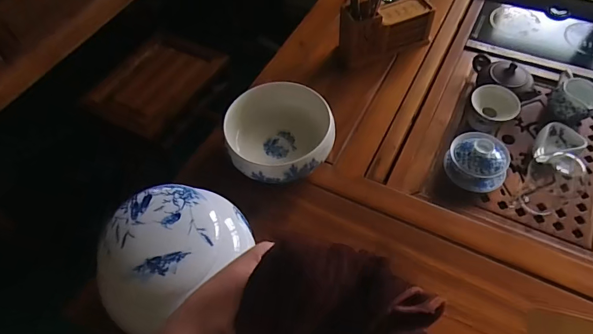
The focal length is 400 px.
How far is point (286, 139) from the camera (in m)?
0.644
